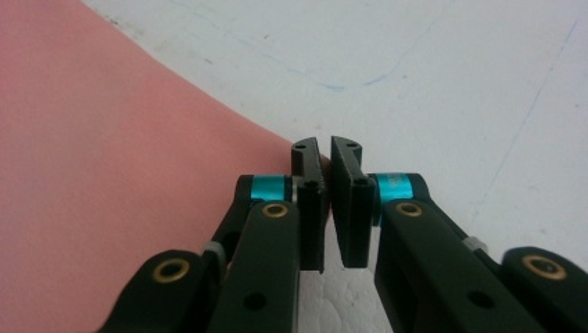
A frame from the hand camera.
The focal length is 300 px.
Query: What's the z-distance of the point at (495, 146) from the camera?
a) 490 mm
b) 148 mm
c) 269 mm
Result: b
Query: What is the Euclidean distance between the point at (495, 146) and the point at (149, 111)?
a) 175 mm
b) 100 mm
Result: a
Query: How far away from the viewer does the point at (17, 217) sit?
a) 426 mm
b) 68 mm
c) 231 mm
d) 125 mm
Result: d
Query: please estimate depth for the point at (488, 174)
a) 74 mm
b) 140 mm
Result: b
